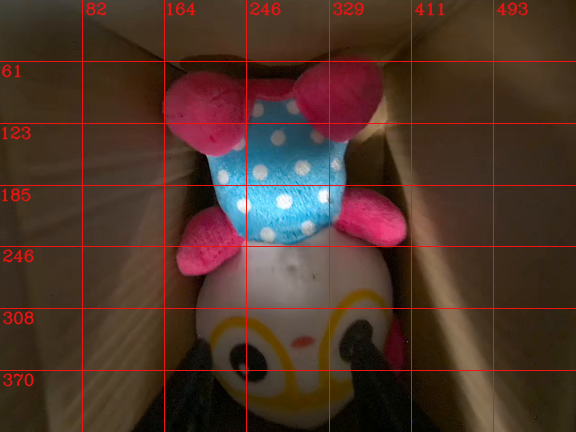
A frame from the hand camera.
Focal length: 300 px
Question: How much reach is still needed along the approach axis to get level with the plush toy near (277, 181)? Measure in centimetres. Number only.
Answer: 7.3

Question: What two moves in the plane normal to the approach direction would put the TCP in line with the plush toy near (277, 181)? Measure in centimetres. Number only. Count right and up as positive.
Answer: [0.2, 2.1]

